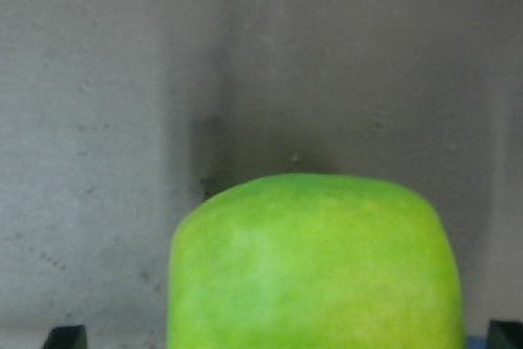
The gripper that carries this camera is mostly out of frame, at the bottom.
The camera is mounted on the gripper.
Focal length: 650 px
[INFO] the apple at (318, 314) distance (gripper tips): 3 cm
